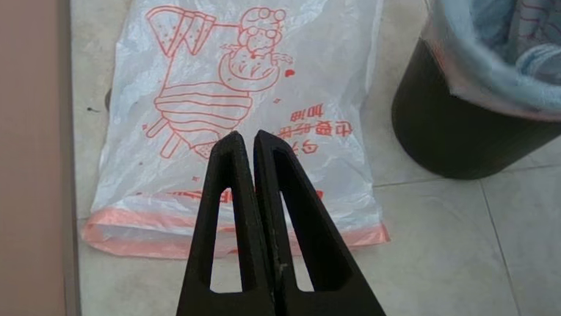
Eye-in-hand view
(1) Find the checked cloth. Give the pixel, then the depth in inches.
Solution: can't see any checked cloth
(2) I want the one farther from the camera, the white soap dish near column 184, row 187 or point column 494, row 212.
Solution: not in this picture
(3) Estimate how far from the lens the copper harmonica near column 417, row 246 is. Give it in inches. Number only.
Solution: not visible
